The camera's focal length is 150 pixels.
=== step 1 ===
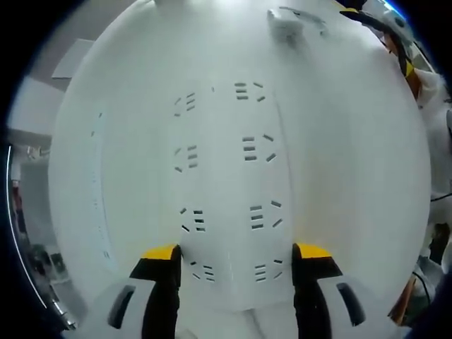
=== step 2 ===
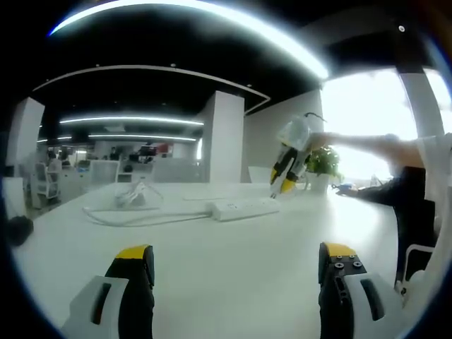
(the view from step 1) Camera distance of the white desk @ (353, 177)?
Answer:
It's 11.3 centimetres away.
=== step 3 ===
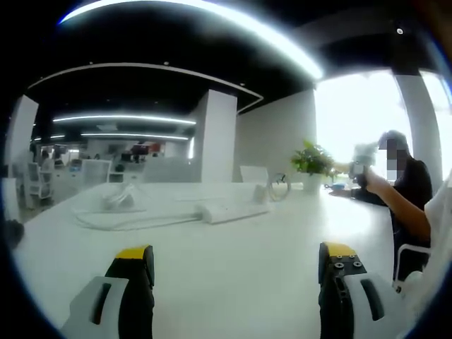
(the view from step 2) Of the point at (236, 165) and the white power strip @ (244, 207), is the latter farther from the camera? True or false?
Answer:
False.
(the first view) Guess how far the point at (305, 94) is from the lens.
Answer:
That's 12.0 centimetres.
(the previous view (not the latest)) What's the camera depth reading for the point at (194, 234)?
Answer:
I'd say 23.9 centimetres.
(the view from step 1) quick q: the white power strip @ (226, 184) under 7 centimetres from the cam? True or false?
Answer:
False.
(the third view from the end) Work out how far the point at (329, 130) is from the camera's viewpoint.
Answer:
11.7 centimetres or so.
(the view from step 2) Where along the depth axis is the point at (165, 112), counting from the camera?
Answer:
It's about 386.0 centimetres away.
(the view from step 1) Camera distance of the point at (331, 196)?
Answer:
11.7 centimetres or so.
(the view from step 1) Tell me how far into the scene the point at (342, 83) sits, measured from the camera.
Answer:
The point at (342, 83) sits about 11.4 centimetres away.
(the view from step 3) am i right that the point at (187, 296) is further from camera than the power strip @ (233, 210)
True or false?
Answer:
False.
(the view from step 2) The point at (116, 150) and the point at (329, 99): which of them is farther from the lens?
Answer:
The point at (116, 150) is further away.
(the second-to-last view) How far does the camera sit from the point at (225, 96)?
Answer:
301.0 centimetres from the camera.
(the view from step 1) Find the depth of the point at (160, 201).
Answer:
13.2 centimetres.
